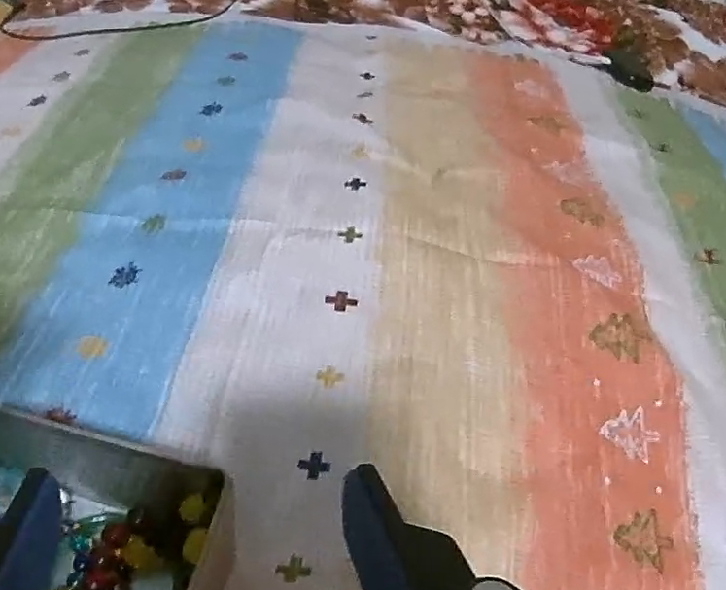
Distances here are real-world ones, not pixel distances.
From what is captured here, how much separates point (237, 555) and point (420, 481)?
0.320 ft

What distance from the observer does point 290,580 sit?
0.244 m

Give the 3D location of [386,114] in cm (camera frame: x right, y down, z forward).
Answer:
(2.7, -17.0, 55.1)

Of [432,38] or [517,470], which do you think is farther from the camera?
[432,38]

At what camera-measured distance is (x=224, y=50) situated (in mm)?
629

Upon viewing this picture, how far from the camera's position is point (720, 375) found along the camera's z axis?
14.75 inches

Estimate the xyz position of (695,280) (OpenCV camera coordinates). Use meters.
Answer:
(0.281, -0.017, 0.444)

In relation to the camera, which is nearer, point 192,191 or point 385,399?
point 385,399

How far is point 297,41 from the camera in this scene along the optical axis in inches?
26.08

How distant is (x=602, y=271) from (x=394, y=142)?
20.8 centimetres

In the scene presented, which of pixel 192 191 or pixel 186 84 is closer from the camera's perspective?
pixel 192 191

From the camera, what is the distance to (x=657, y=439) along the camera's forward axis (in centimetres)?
32.9

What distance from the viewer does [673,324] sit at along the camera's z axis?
1.314ft

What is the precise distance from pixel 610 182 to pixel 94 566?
50.9cm

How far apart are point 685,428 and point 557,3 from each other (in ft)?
2.242

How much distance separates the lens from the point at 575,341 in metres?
0.373

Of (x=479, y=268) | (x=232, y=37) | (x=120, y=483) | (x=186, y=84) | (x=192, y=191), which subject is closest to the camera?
(x=120, y=483)

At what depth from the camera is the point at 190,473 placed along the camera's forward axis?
0.219 meters

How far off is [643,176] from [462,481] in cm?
39.7

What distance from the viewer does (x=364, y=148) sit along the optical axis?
0.499 m

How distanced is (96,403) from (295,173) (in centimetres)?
24.4

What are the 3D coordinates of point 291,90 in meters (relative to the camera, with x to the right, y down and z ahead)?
(-0.064, -0.202, 0.566)

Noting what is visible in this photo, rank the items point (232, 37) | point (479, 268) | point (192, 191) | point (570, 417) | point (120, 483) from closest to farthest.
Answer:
point (120, 483) → point (570, 417) → point (479, 268) → point (192, 191) → point (232, 37)
